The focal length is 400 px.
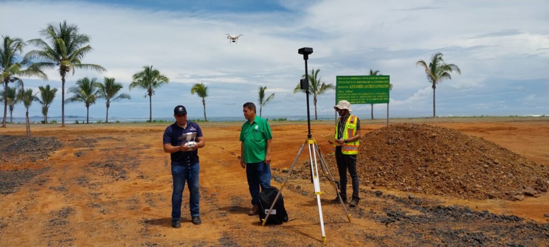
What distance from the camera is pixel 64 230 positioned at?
5.57 metres

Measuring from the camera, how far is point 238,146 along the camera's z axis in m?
16.8

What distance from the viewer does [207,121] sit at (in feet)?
149

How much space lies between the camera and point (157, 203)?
7.30 metres

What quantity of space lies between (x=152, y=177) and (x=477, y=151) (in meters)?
7.75

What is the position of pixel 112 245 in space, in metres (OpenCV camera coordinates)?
(-1.98, 1.49, 4.87)

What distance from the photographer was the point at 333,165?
399 inches

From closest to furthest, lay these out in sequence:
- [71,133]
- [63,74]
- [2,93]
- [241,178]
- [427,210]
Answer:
1. [427,210]
2. [241,178]
3. [71,133]
4. [63,74]
5. [2,93]

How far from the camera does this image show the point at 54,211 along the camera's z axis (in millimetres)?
6723

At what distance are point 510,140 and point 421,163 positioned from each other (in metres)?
9.96

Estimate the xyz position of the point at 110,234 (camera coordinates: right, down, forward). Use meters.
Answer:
(-2.20, 1.49, 5.32)

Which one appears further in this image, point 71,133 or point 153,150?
point 71,133

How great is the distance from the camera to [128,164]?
1223 centimetres

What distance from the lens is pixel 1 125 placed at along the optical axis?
4194 cm

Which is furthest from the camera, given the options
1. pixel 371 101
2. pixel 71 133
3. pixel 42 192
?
pixel 71 133

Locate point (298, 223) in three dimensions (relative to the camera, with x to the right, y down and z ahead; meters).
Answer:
(0.34, 1.44, 5.71)

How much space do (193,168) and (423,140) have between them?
5.99 metres

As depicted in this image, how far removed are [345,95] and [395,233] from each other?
971cm

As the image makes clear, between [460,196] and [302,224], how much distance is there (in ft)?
11.6

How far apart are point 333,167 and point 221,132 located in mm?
17055

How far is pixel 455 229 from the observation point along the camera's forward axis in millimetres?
5270

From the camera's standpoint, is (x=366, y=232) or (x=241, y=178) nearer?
(x=366, y=232)

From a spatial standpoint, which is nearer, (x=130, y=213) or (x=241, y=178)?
(x=130, y=213)
